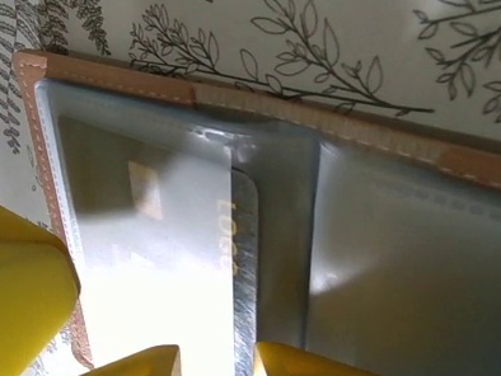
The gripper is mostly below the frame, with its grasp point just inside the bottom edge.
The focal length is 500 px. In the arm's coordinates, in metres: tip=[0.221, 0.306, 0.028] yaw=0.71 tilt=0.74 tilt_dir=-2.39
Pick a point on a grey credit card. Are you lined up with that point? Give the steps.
Grey credit card: at (171, 255)
Where the gripper would land if it went straight down: (256, 333)
Error right in the picture ≈ -0.023 m
Error up in the picture ≈ 0.008 m
Picture right, in the arm's axes = (cos(yaw), sin(yaw)) = (cos(0.71), sin(0.71)) = (0.758, 0.652)
Picture up, in the arm's axes = (-sin(yaw), cos(yaw)) = (-0.652, 0.758)
Move = error right × picture right + error up × picture up = -0.023 × (0.758, 0.652) + 0.008 × (-0.652, 0.758) = (-0.023, -0.009) m
Goal = tip + move = (0.221, 0.306) + (-0.023, -0.009) = (0.198, 0.297) m
Length of the move = √((-0.023)² + (-0.009)²) = 0.025 m
Lined up (within 0.02 m)? 0.025 ≥ 0.02, so no
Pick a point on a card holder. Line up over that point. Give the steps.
Card holder: at (374, 122)
Where the gripper would land if it went straight down: (256, 333)
Error right in the picture ≈ 0.016 m
Error up in the picture ≈ 0.048 m
Picture right, in the arm's axes = (cos(yaw), sin(yaw)) = (cos(0.71), sin(0.71)) = (0.758, 0.652)
Picture up, in the arm's axes = (-sin(yaw), cos(yaw)) = (-0.652, 0.758)
Move = error right × picture right + error up × picture up = 0.016 × (0.758, 0.652) + 0.048 × (-0.652, 0.758) = (-0.019, 0.047) m
Goal = tip + move = (0.221, 0.306) + (-0.019, 0.047) = (0.202, 0.353) m
Length of the move = √((-0.019)² + 0.047²) = 0.051 m
Lined up before moving (within 0.02 m)? 0.051 ≥ 0.02, so no
